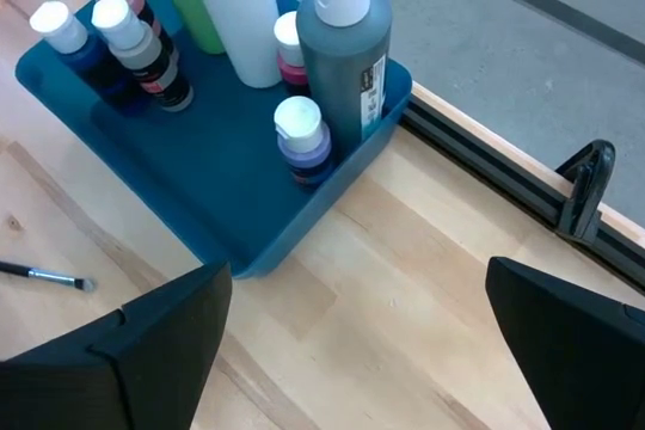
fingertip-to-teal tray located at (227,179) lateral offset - 0.098 meters left.
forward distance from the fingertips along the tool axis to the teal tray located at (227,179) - 0.218 meters.
